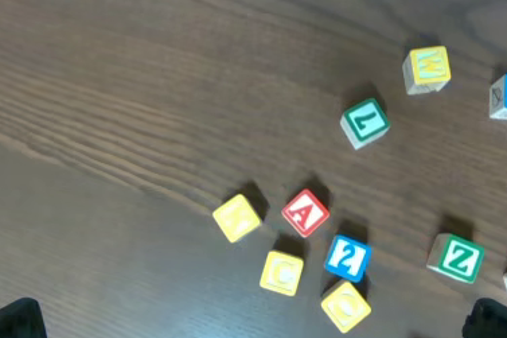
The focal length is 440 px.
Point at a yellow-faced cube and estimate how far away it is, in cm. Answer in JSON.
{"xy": [347, 310], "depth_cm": 34.7}
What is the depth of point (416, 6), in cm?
40.7
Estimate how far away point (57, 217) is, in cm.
41.4
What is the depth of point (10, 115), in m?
0.436
